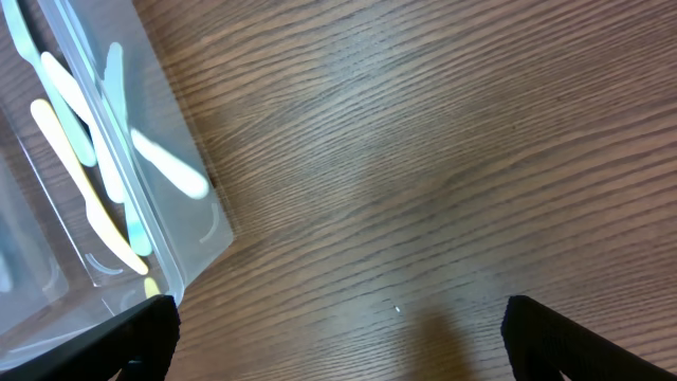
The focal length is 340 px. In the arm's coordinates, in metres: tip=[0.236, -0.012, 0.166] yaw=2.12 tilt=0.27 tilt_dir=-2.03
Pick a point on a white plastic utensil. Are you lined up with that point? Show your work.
White plastic utensil: at (104, 228)
Going straight down, the gripper lands at: (370, 189)
Gap right in the image ≈ -0.233 m
Gap up in the image ≈ -0.042 m
Image right, in the arm's axes = (cos(yaw), sin(yaw)) = (cos(2.12), sin(2.12)) = (-0.522, 0.853)
Image up, in the arm's axes = (-sin(yaw), cos(yaw)) = (-0.853, -0.522)
Move = gap right × image right + gap up × image up = -0.233 × (-0.522, 0.853) + (-0.042) × (-0.853, -0.522) = (0.157, -0.177) m
Goal = tip + move = (0.236, -0.012) + (0.157, -0.177) = (0.393, -0.189) m
Distance to move = √(0.157² + (-0.177)²) = 0.237 m
Lined up (within 0.02 m)? 0.237 ≥ 0.02, so no
